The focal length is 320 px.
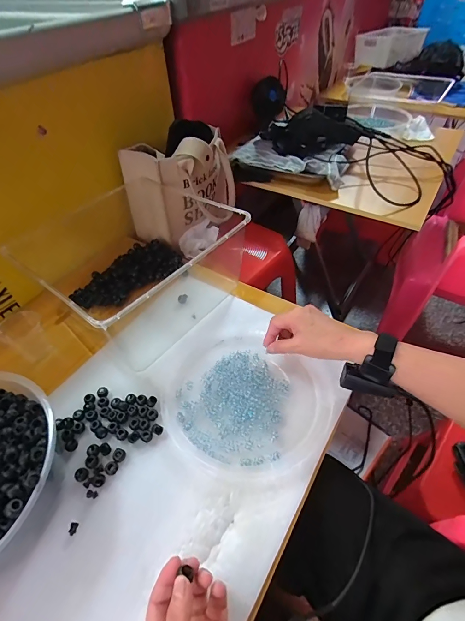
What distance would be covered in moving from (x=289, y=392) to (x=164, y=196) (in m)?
0.493

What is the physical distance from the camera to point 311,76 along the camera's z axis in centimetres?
137.6

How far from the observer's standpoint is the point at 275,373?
524 millimetres

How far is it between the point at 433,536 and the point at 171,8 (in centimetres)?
107.7

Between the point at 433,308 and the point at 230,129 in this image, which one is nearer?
the point at 230,129

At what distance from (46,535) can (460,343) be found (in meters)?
1.332

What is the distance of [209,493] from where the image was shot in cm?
41.9

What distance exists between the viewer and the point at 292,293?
0.925 meters

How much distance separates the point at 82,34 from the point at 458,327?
1407mm

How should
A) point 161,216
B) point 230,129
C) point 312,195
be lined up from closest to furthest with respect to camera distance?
point 161,216, point 312,195, point 230,129

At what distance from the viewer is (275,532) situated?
15.29 inches

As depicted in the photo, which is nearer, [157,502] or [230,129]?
[157,502]

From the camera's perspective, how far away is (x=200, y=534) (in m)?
0.392

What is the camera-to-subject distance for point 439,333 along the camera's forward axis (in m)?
1.220

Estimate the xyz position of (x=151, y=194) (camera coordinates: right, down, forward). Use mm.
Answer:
(-184, -263, 731)

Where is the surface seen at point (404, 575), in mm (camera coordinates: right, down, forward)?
(208, 320, 392)

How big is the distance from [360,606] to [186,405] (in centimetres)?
32.7

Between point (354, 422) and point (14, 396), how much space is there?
0.714 meters

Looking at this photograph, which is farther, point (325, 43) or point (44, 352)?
point (325, 43)

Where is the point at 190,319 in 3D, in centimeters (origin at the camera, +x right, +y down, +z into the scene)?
(-8.1, 1.8, 61.9)

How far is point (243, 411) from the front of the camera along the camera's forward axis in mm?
481

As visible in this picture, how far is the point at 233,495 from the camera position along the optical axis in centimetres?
41.8

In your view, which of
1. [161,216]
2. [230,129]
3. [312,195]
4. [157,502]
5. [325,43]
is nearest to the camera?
[157,502]
